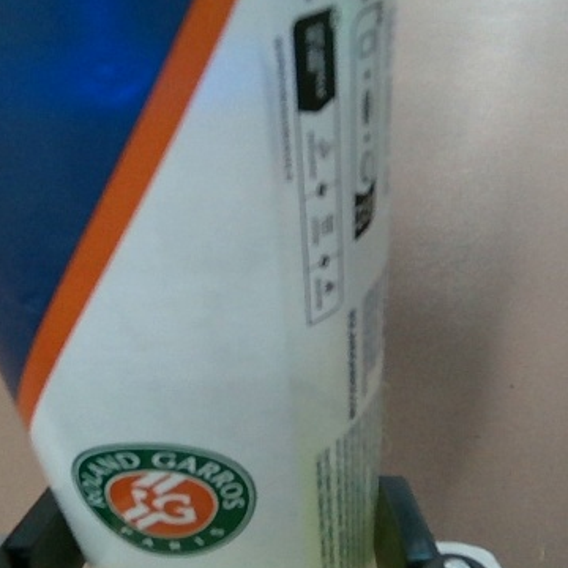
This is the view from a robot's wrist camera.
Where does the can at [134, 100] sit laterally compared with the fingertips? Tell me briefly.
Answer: Roughly 6 mm left.
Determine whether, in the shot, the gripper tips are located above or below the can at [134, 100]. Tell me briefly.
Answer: The gripper tips appear below the can at [134, 100] in the shot.
